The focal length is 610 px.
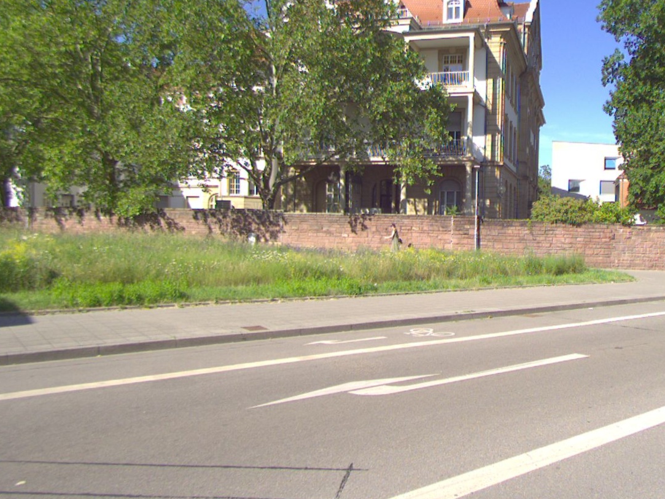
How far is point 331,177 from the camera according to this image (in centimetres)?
4310

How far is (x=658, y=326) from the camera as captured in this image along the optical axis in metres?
10.8

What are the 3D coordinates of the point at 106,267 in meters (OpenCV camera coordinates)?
(-4.47, 0.35, 13.01)

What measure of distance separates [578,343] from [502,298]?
5448 mm

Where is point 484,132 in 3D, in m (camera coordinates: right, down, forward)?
(10.61, -7.84, 41.27)

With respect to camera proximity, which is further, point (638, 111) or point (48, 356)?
point (638, 111)

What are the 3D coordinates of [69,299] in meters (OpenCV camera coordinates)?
(-4.49, 0.83, 11.28)

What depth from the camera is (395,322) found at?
1117 centimetres

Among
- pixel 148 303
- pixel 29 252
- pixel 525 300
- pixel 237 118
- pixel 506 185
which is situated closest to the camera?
pixel 148 303

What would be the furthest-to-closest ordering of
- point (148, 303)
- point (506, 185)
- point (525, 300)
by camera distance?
point (506, 185) > point (525, 300) > point (148, 303)

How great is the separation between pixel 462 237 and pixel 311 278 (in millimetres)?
16207

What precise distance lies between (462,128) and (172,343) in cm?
3605

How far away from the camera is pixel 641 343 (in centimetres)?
884

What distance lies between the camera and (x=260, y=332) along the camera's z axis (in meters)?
9.74

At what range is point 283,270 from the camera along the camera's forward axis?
15.3 meters

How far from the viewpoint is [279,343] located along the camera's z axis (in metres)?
9.15

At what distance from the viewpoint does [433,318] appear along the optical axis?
38.3 feet

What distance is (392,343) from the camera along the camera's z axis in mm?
9005

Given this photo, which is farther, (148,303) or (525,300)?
(525,300)

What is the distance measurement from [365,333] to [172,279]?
18.3ft

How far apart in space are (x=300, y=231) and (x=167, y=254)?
15222 mm

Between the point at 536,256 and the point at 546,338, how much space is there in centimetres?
1524

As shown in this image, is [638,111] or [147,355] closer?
[147,355]
